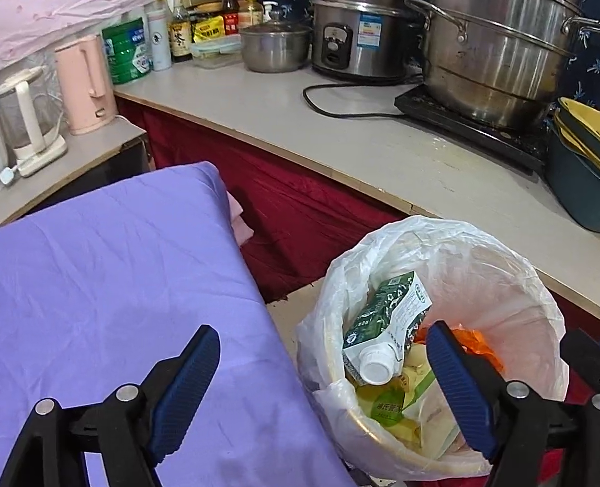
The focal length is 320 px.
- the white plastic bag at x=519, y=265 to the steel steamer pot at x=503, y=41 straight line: 32.6 cm
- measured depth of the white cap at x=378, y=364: 24.2 cm
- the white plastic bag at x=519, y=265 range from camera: 29.2 cm
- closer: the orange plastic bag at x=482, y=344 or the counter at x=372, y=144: the orange plastic bag
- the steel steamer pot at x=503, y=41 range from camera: 32.7 cm
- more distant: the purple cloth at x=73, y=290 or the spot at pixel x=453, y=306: the spot at pixel x=453, y=306
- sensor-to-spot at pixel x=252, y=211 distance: 75.8 cm
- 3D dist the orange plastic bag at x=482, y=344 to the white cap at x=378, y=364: 17.5 cm
